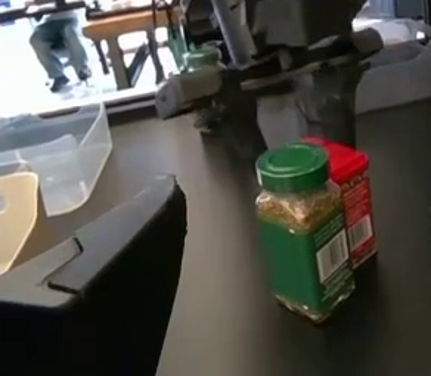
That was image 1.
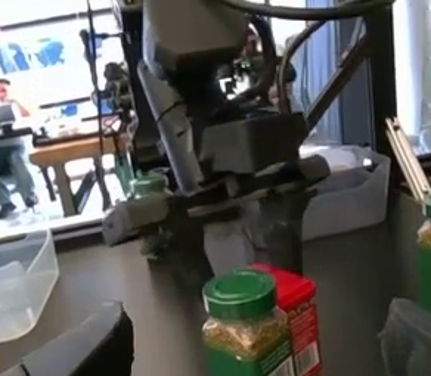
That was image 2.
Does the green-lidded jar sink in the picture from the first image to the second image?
Yes.
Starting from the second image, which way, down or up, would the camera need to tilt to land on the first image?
Down.
